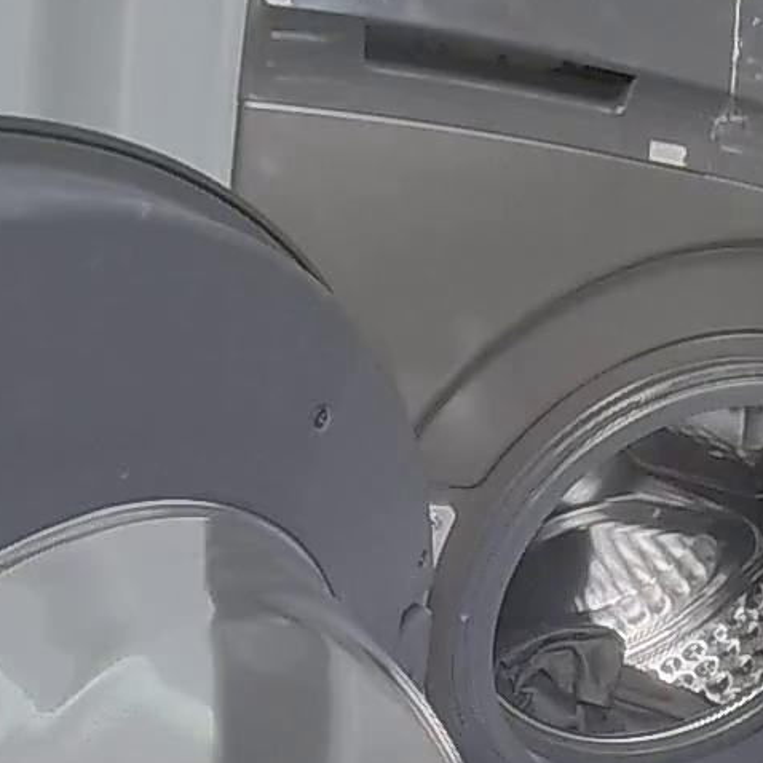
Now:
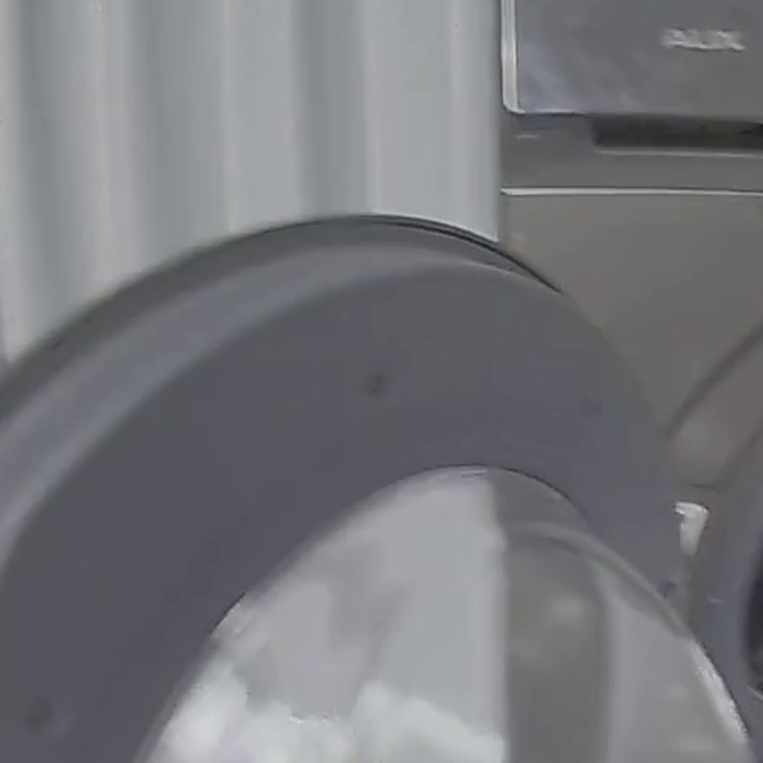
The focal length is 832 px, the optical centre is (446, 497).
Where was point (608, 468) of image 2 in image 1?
[339, 483]
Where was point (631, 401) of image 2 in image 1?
[375, 397]
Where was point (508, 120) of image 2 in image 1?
[263, 14]
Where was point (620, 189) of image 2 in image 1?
[393, 120]
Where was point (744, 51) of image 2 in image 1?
out of view
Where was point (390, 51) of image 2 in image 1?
out of view
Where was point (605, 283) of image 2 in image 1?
[361, 234]
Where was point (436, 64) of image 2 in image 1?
out of view
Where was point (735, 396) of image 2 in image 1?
[504, 384]
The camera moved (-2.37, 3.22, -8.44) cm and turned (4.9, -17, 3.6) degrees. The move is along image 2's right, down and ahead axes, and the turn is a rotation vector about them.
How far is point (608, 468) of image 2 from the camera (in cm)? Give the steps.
Same point in image 1: (339, 483)
Lens distortion: small
Corrected for the turn = (339, 483) rotated by (-4.9, 17, -3.6) degrees = (589, 554)
Disparity in y = 554 - 468 = 86 px
Pixels from centre = 554 - 497 = 57 px
Depth = (focal length * move down - pixels from centre * move ahead) / disparity = (832 * 3.22 - 57 * (-8.44)) / 86 = (2679.04 - (-481.08)) / 86 = 3160.12 / 86 = 36.7 cm
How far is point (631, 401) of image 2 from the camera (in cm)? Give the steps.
Same point in image 1: (375, 397)
Lens distortion: small
Corrected for the turn = (375, 397) rotated by (-4.9, 17, -3.6) degrees = (620, 465)
Disparity in y = 465 - 401 = 64 px
Pixels from centre = 465 - 497 = -32 px
Depth = (focal length * move down - pixels from centre * move ahead) / disparity = (832 * 3.22 - (-32) * (-8.44)) / 64 = (2679.04 - 270.08) / 64 = 2408.96 / 64 = 37.6 cm
